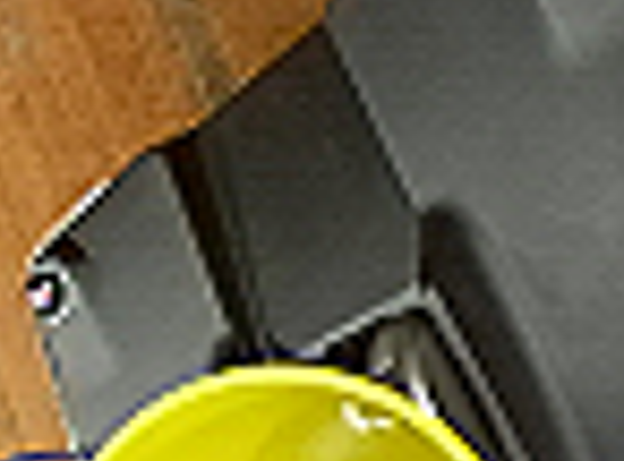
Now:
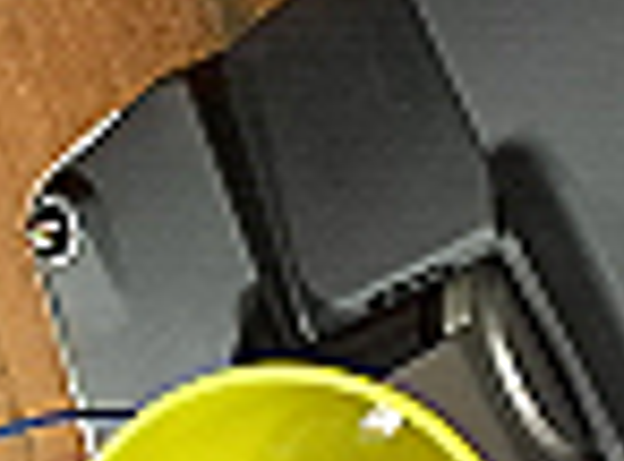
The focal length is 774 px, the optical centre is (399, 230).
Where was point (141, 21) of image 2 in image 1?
[133, 94]
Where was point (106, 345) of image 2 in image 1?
[100, 395]
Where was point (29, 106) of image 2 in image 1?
[34, 172]
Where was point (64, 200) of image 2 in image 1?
[59, 265]
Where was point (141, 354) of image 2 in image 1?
[127, 403]
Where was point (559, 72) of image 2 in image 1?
[475, 144]
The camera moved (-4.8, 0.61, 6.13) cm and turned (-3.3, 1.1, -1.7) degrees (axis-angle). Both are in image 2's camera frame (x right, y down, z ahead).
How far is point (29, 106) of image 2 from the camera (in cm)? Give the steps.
Match in image 1: (34, 172)
Lens distortion: small
Corrected for the turn = (34, 172) rotated by (3.3, -1.1, 1.7) degrees = (16, 115)
Shift in x = 16 - 29 = -13 px
Pixels from centre = 16 - 399 = -383 px
Depth = (focal length * move right - pixels from centre * move ahead) / shift = (774 * (-4.8) - (-383) * 6.13) / (-13) = (-3715.2 - (-2347.79)) / (-13) = -1367.41 / (-13) = 105.2 cm
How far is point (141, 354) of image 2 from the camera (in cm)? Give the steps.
Match in image 1: (127, 403)
Lens distortion: small
Corrected for the turn = (127, 403) rotated by (3.3, -1.1, 1.7) degrees = (109, 349)
Shift in x = 109 - 141 = -32 px
Pixels from centre = 109 - 399 = -290 px
Depth = (focal length * move right - pixels from centre * move ahead) / shift = (774 * (-4.8) - (-290) * 6.13) / (-32) = (-3715.2 - (-1777.7)) / (-32) = -1937.5 / (-32) = 60.5 cm
